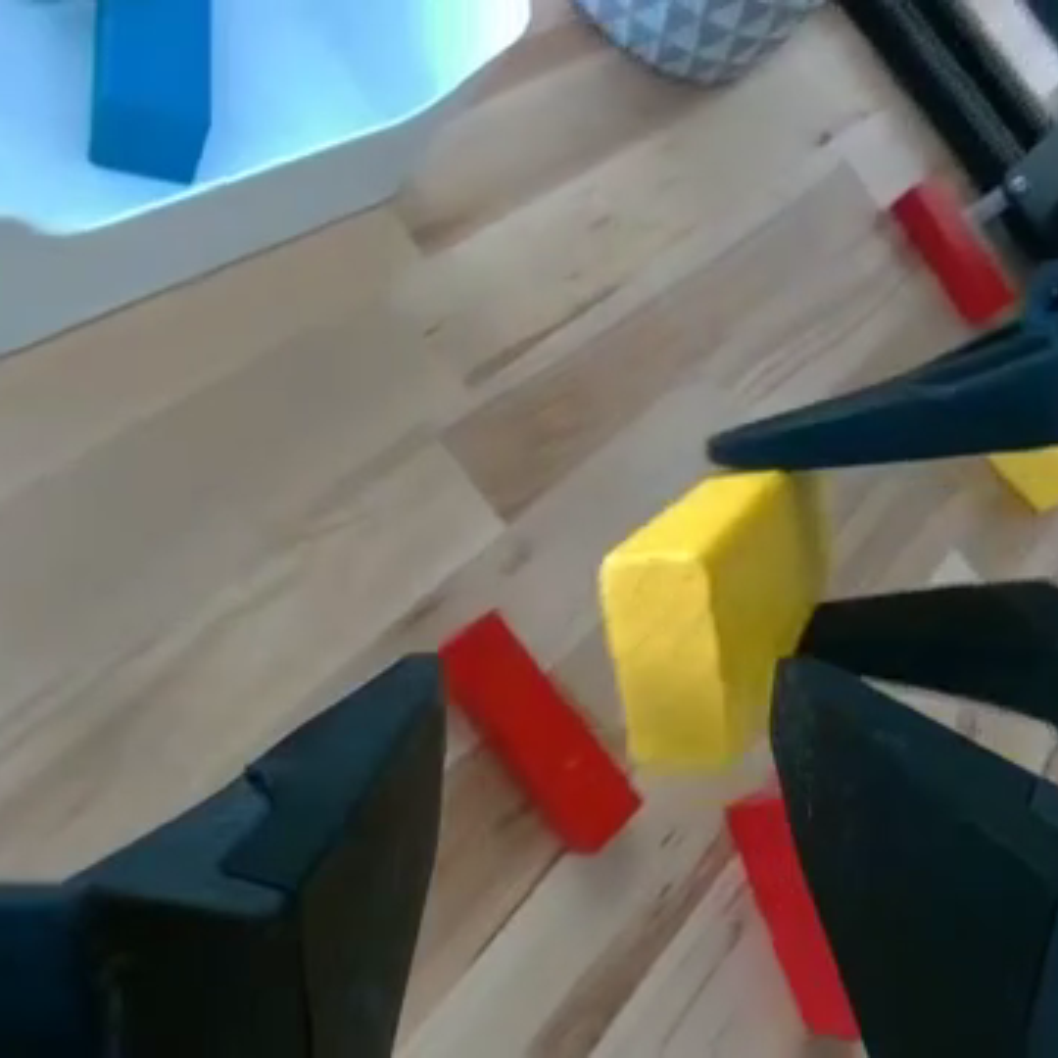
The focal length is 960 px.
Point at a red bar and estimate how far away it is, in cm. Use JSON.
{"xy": [504, 692], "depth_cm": 28.3}
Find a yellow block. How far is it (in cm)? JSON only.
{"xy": [739, 533], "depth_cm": 13.9}
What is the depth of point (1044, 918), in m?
0.061
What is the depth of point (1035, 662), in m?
0.161
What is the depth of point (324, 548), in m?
0.286
